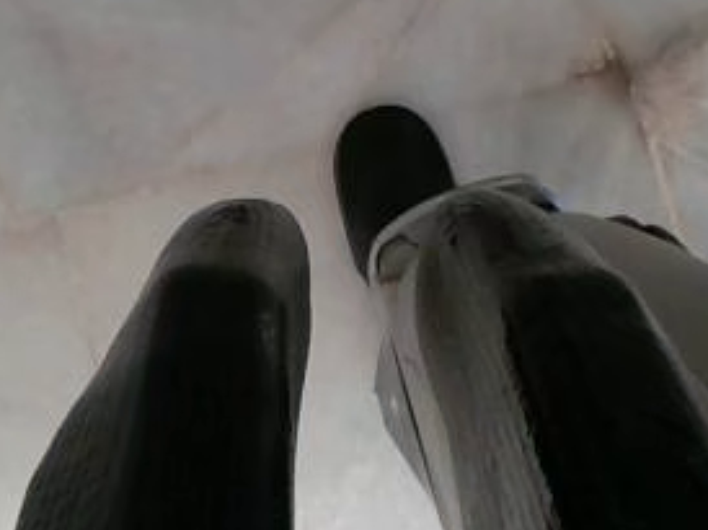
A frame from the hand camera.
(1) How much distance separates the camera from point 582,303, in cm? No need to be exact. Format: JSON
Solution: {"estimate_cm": 7}
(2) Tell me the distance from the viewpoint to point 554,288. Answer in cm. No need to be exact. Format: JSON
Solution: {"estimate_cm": 7}
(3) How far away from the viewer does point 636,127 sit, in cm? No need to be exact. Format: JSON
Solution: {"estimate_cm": 66}
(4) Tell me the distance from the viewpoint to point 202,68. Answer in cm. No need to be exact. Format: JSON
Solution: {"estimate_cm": 66}
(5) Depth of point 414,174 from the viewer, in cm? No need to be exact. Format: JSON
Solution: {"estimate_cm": 63}
